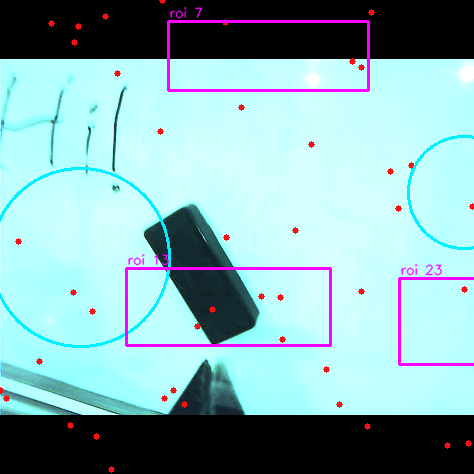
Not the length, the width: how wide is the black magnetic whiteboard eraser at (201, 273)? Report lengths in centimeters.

5.3 centimeters

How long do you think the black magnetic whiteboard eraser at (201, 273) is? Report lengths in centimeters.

12.2 centimeters

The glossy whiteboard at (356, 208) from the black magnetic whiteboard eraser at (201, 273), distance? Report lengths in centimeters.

14.2 centimeters

